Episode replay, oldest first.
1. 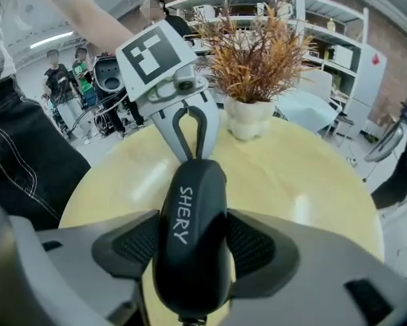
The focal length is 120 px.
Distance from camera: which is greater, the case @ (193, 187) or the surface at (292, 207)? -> the surface at (292, 207)
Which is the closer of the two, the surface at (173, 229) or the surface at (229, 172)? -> the surface at (173, 229)
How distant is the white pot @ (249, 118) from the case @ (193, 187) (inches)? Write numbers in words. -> seven inches
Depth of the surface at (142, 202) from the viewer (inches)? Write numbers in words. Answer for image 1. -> seven inches
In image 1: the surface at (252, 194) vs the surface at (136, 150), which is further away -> the surface at (136, 150)
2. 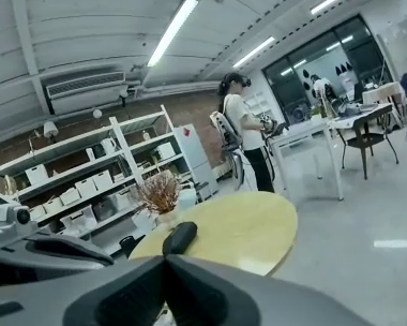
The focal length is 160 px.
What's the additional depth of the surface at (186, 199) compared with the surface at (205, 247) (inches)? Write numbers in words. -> thirty-six inches
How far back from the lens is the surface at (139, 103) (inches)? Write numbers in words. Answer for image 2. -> one hundred twenty-six inches
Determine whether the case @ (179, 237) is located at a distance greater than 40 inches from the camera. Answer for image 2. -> no
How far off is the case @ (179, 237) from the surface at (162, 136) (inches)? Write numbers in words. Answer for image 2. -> ninety-five inches
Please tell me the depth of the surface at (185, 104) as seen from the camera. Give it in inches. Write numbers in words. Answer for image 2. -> one hundred fifty-nine inches
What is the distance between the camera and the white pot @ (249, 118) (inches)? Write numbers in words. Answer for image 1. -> eight inches
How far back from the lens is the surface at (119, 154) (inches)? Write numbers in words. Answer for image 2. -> eighty-eight inches
